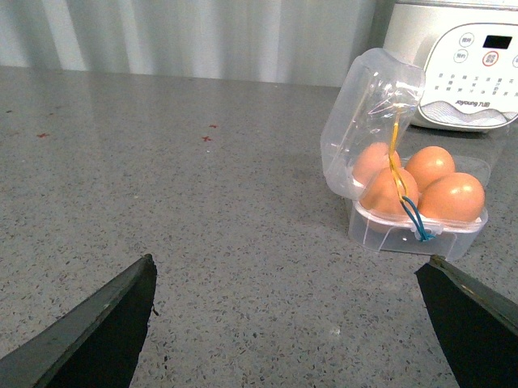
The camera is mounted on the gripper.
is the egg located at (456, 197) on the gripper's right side Yes.
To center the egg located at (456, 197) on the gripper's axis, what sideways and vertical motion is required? Shift 136 mm right and 47 mm down.
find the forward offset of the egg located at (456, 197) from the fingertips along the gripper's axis Around 126 mm forward.
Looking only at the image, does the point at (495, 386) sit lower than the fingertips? Yes.
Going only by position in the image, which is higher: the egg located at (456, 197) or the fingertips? The egg located at (456, 197) is higher in the image.
